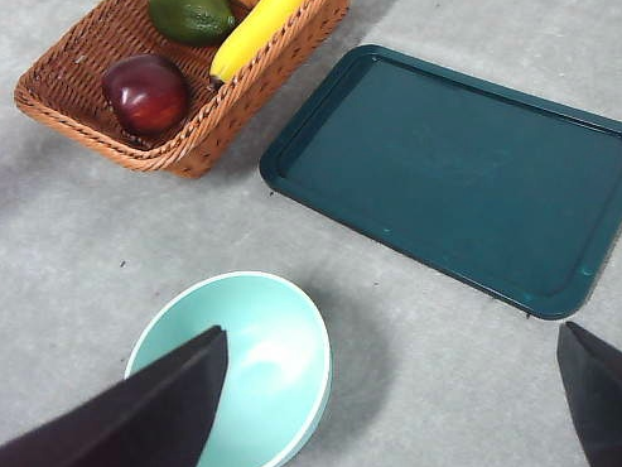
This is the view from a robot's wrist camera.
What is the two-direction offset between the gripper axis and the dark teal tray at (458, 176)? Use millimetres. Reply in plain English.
Go 49 millimeters to the right and 60 millimeters down.
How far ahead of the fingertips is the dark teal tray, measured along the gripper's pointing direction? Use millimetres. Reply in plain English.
298 millimeters from the fingertips.
